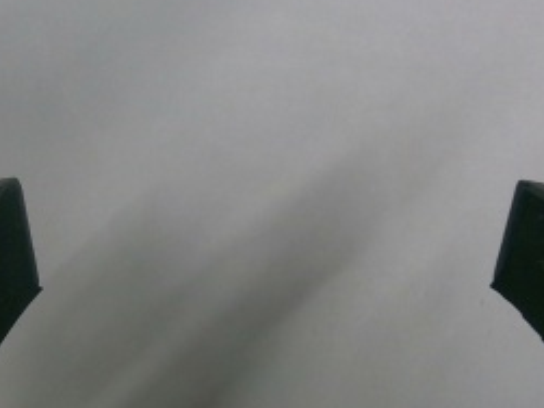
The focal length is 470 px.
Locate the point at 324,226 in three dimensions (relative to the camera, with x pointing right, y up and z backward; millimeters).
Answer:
(14, -6, -133)

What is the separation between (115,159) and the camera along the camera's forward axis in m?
0.12

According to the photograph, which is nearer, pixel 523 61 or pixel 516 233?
pixel 516 233

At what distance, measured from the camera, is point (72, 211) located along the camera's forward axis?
0.12m

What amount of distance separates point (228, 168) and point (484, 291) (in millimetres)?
85

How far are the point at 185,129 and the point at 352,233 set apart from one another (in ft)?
0.18

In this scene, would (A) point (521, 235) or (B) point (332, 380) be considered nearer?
(A) point (521, 235)

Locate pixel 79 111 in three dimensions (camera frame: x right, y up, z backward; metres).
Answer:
(-0.049, 0.023, -0.118)

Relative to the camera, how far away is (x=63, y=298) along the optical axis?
11.9 cm

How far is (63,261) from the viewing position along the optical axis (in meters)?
0.12

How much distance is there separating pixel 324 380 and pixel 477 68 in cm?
10.0

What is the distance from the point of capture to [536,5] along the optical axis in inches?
5.58

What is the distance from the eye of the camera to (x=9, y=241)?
0.255 ft

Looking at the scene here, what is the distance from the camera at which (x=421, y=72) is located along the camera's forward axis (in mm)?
136

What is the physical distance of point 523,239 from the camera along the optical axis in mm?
89

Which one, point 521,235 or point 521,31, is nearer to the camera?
point 521,235

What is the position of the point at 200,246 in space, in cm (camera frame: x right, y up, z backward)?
(-1.9, -1.1, -12.6)

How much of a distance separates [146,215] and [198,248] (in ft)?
0.05

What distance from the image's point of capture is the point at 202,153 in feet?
0.41

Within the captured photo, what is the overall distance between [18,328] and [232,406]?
62mm

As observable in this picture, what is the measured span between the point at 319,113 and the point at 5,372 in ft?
0.36
